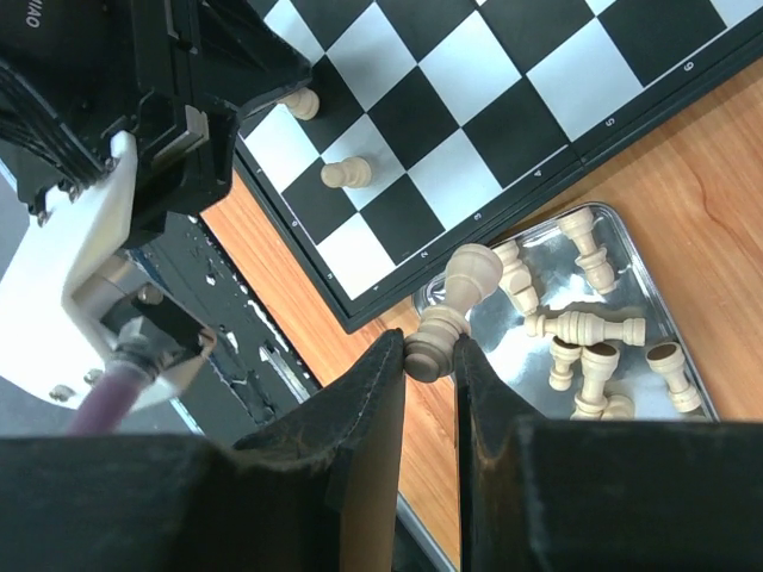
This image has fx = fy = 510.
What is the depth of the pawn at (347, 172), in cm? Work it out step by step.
True size ≈ 2.5 cm
Opposite edges: (321, 172), (371, 172)
Apparent size = 371 - 321 = 50 px
Distance from the camera = focal length * true size / apparent size = 510 * 2.5 / 50 = 25.5 cm
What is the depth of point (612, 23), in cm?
20.6
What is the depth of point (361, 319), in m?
0.286
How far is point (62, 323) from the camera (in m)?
0.124
